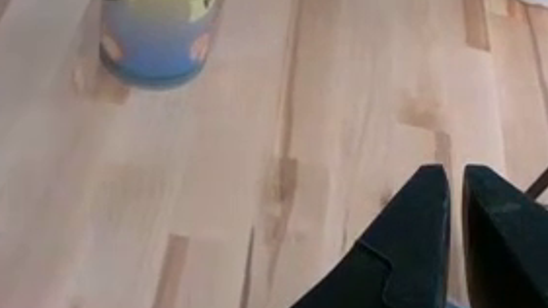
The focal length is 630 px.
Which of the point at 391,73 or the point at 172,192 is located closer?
the point at 172,192

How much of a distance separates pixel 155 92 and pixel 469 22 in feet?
0.888

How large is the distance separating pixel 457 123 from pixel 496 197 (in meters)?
0.385

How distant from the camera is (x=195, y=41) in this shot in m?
0.406

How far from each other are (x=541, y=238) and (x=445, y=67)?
43.5 cm

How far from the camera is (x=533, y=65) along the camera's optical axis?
0.513 m

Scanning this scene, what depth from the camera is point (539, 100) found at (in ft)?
1.613

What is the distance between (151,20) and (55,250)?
0.131m

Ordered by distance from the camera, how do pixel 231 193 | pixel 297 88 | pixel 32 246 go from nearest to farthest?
pixel 32 246 < pixel 231 193 < pixel 297 88

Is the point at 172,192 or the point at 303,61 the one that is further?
the point at 303,61

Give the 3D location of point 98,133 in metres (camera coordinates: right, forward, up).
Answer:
(-0.099, 0.401, 0.013)

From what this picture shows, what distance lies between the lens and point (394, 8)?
51.7 cm

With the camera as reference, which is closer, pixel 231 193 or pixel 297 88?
pixel 231 193

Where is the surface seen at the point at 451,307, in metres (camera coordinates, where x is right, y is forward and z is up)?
(0.089, 0.320, -0.077)

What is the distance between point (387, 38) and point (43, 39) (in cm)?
23.9

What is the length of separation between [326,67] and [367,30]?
5.7 centimetres

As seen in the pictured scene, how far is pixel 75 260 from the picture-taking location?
35.7 cm

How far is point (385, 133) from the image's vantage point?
0.441 meters

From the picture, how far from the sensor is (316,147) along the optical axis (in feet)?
1.391

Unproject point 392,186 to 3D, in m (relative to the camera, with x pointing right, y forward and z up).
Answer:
(0.078, 0.418, -0.021)

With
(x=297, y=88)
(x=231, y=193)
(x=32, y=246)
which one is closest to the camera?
(x=32, y=246)

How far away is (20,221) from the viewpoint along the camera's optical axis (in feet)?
1.193

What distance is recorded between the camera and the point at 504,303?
78mm
